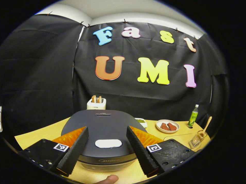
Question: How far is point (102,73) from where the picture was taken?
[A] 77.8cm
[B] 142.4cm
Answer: [A]

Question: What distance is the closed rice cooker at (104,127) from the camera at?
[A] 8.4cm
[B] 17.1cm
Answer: [B]

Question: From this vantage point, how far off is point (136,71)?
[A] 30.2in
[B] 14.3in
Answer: [A]

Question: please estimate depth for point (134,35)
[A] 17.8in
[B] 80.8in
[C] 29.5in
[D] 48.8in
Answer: [C]

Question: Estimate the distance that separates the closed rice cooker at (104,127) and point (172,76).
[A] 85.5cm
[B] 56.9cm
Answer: [A]

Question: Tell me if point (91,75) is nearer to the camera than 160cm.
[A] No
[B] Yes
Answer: [B]

